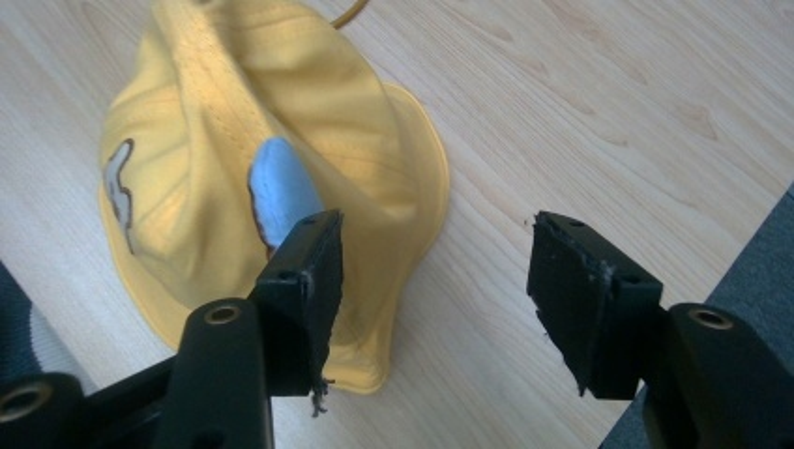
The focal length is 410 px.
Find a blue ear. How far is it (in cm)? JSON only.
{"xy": [287, 201], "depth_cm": 9.2}
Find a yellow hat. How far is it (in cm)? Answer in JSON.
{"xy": [249, 98], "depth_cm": 13.0}
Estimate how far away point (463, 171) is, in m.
0.275
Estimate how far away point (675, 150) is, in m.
0.302
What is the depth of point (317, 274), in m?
0.079
